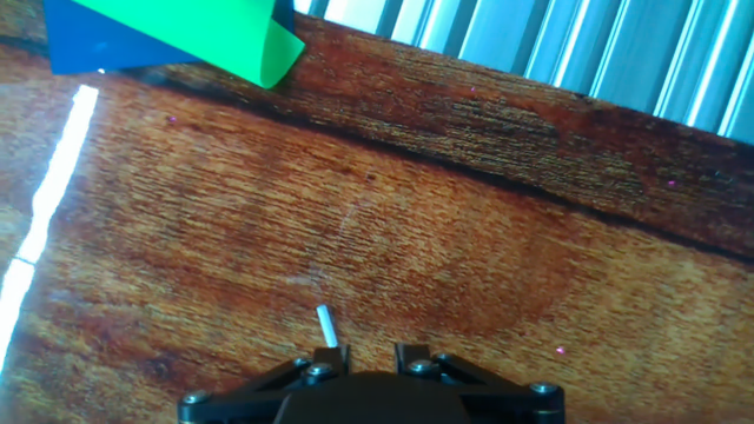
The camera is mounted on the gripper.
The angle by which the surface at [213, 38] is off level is 12 deg.
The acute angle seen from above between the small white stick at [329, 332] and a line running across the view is 75 deg.
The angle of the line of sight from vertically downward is 3 deg.
